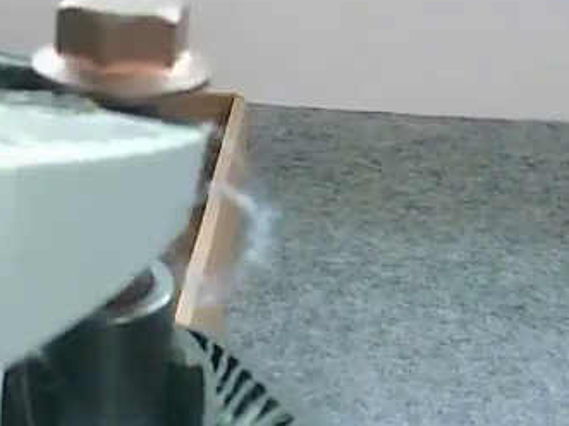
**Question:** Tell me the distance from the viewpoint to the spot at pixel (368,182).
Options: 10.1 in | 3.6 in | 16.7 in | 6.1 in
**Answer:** 16.7 in

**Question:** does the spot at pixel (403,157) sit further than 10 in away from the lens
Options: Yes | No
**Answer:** Yes

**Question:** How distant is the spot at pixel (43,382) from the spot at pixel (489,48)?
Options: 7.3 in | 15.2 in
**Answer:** 15.2 in

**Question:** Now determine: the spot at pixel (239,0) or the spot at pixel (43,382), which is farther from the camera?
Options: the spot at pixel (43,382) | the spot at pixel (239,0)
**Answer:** the spot at pixel (239,0)

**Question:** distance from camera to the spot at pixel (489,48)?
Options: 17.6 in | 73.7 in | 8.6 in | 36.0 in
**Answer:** 17.6 in

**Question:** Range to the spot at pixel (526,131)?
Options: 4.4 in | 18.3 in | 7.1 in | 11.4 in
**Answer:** 18.3 in

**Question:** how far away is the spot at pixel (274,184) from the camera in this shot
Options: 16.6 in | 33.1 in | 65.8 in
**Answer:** 16.6 in

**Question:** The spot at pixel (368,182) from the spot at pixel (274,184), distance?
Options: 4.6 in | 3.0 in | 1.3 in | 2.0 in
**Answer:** 2.0 in

